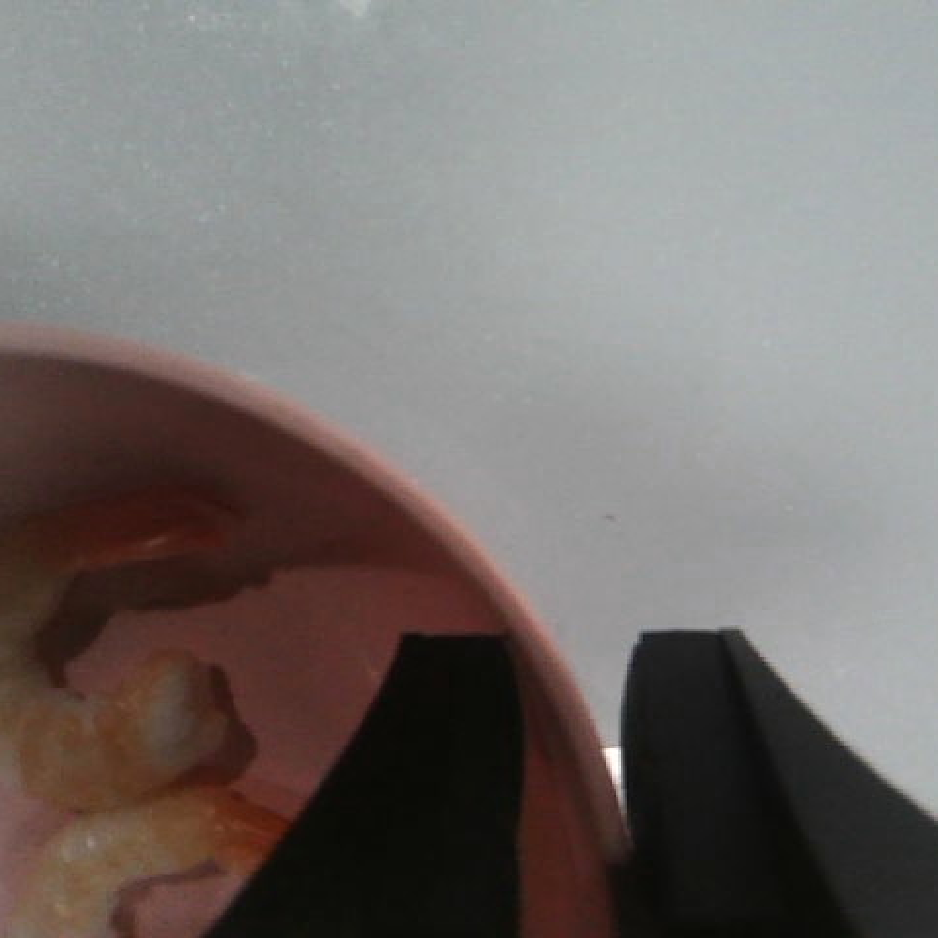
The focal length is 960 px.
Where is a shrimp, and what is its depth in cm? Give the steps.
Position in the image: (104, 851)
Endpoints: (17, 905), (259, 806)
Size in pixels = √((259 − 17)² + (905 − 806)²) = 261 px
Real size ≈ 3.9 cm
Distance = focal length × real size / size in pixels = 960 × 3.9 / 261 = 14.3 cm
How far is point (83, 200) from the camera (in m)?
0.155
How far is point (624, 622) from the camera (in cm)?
16.2
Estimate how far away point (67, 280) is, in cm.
15.5
